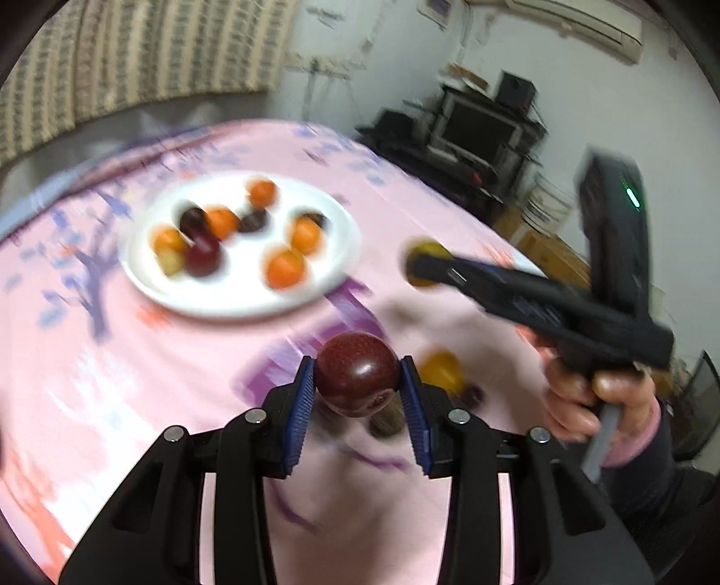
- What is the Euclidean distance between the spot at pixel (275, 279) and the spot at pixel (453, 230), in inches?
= 12
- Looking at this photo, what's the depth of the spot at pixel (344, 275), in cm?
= 29
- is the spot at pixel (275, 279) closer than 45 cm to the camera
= Yes.
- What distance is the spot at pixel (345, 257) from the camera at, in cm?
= 26
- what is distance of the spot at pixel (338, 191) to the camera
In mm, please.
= 421
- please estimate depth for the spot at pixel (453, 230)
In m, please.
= 0.41
